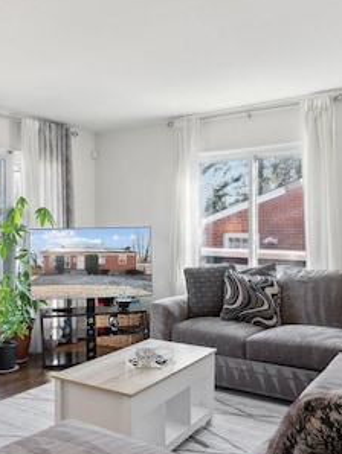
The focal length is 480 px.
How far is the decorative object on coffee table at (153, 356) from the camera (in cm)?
283.0
